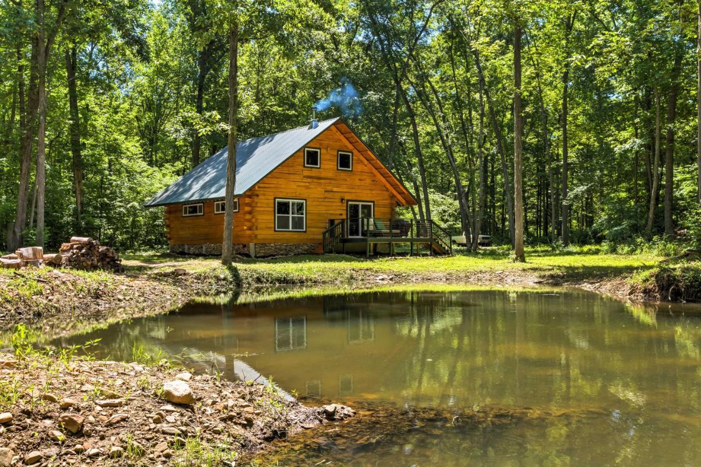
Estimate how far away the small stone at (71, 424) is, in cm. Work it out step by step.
Edges: (58, 421), (83, 421)
Physical size ≈ 17.1 cm
Size in the image = 83 - 58 = 25 px
Focal length ≈ 520 px
Depth = focal length · physical size / size in the image = 520 · 17.1 / 25 = 355.7 cm
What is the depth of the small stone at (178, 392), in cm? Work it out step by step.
Edges: (162, 393), (193, 393)
Physical size ≈ 24.8 cm
Size in the image = 193 - 162 = 31 px
Depth = focal length · physical size / size in the image = 520 · 24.8 / 31 = 416.0 cm
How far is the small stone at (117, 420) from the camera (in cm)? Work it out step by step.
Edges: (105, 424), (128, 415)
Physical size ≈ 17.8 cm
Size in the image = √((128 - 105)² + (424 - 415)²) = 25 px
Depth = focal length · physical size / size in the image = 520 · 17.8 / 25 = 370.2 cm
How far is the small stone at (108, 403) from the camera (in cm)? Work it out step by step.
Edges: (95, 403), (125, 402)
Physical size ≈ 22.0 cm
Size in the image = √((125 - 95)² + (403 - 402)²) = 30 px
Depth = focal length · physical size / size in the image = 520 · 22.0 / 30 = 381.3 cm
